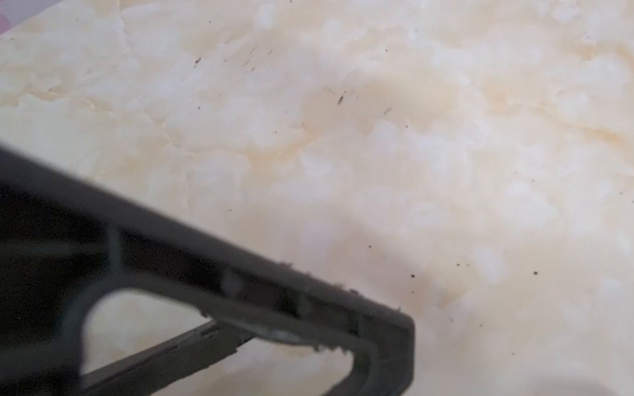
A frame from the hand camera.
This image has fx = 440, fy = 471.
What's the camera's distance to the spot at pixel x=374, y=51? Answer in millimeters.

258 mm.

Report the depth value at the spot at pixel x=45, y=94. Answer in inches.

11.7 in.

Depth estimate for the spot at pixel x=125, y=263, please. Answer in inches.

2.0 in.

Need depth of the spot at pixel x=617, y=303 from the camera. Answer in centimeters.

13.8 cm.

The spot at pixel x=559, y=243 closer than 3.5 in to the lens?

No.

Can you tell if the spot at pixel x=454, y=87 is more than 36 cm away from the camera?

No.

